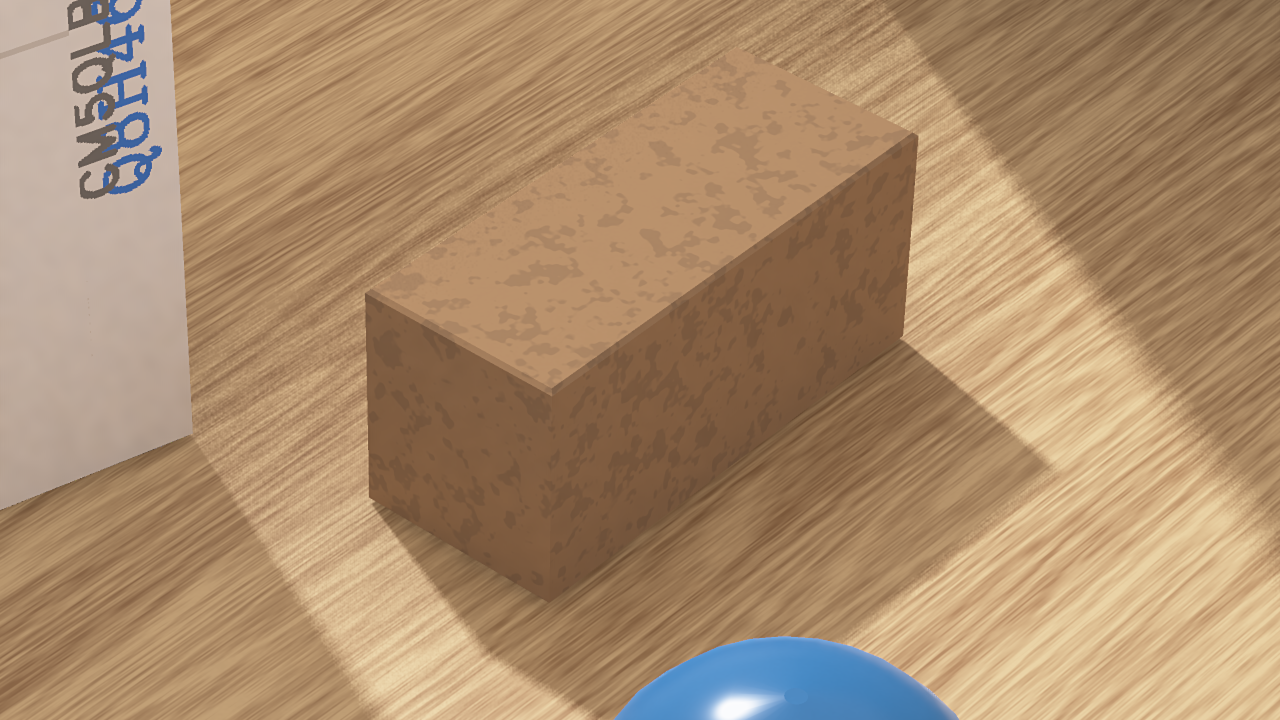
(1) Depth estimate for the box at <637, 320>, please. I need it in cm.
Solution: 72.4 centimetres.
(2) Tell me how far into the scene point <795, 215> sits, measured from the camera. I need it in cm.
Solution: 74.9 centimetres.
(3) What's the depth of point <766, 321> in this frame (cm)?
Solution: 75.5 centimetres.
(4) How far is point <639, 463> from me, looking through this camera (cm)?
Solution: 74.1 centimetres.
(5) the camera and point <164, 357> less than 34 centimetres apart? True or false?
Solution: False.
